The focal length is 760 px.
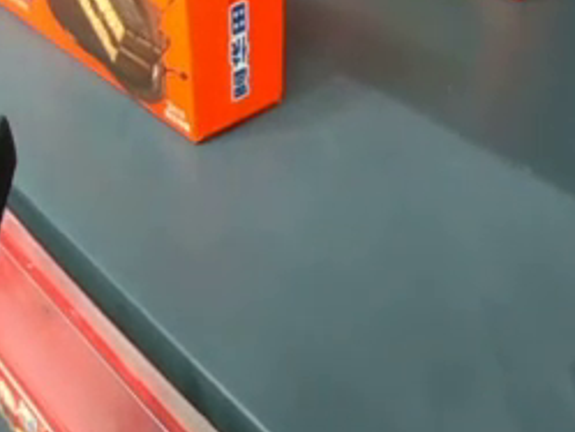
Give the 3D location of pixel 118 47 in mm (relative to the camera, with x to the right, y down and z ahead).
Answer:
(-60, -60, 266)

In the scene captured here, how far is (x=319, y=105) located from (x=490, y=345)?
0.114 metres

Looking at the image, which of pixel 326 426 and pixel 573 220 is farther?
pixel 573 220

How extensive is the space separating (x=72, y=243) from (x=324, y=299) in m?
0.077

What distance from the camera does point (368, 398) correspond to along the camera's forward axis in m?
0.196

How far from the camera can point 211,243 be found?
23.1 centimetres

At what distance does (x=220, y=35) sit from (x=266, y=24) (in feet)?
0.060

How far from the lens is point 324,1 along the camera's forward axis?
34.4cm

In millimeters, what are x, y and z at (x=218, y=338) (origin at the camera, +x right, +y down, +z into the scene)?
(-18, 32, 205)

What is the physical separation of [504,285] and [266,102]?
10.2 cm

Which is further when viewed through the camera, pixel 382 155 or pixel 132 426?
pixel 382 155

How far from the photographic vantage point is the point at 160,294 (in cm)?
21.5

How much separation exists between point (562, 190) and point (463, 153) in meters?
0.034

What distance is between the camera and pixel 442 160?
0.264 meters

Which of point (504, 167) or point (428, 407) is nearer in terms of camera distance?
point (428, 407)

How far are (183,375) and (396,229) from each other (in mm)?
82

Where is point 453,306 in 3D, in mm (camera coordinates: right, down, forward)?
(47, 25, 220)

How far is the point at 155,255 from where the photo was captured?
22.6 cm

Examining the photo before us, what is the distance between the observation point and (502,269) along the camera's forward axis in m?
0.232

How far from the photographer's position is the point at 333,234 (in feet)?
0.777

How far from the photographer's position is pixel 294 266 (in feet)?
0.743
